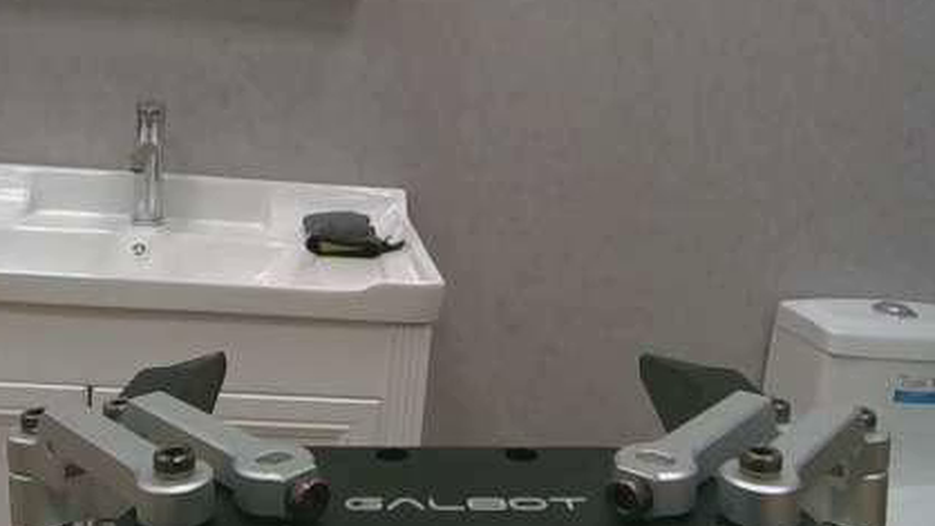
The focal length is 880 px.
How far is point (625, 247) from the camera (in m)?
1.48
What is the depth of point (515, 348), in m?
1.50
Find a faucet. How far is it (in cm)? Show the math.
Pixel: (146, 162)
Edges: (147, 101), (147, 224)
Span in pixels = 224 − 101 = 123 px
Actual span ≈ 18.9 cm
Depth = focal length × actual span / span in pixels = 880 × 18.9 / 123 = 135.2 cm
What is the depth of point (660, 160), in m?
1.46
